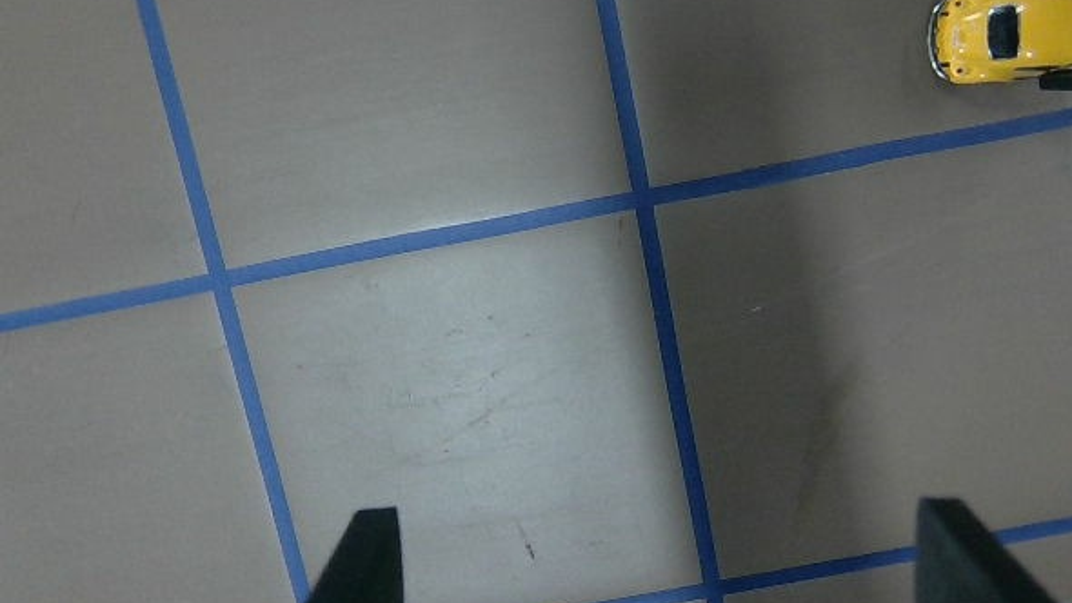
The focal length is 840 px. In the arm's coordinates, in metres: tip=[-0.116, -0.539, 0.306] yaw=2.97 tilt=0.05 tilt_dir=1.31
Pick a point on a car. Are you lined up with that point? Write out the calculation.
Car: pixel (991, 37)
Spot straight below the gripper: (611, 240)
Gap right in the picture ≈ 0.188 m
Gap up in the picture ≈ 0.108 m
Picture right, in the arm's axes = (cos(yaw), sin(yaw)) = (cos(2.97), sin(2.97)) = (-0.985, 0.171)
Picture up, in the arm's axes = (-sin(yaw), cos(yaw)) = (-0.171, -0.985)
Move = gap right × picture right + gap up × picture up = 0.188 × (-0.985, 0.171) + 0.108 × (-0.171, -0.985) = (-0.204, -0.074) m
Goal = tip + move = (-0.116, -0.539) + (-0.204, -0.074) = (-0.320, -0.613) m
Length of the move = √((-0.204)² + (-0.074)²) = 0.217 m
Lined up (within 0.02 m)? 0.217 ≥ 0.02, so no
